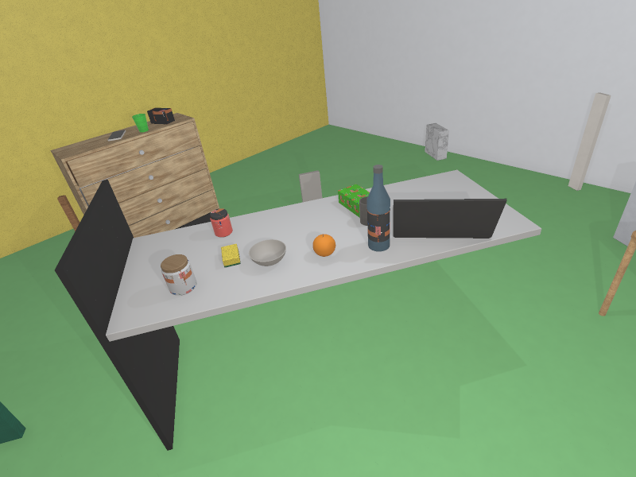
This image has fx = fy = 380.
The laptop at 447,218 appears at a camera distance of 125 centimetres.
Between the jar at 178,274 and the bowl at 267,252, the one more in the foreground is the jar.
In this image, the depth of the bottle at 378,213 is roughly 124 centimetres.
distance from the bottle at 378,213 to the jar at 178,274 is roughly 66 centimetres
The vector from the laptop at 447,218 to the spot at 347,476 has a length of 95 centimetres.
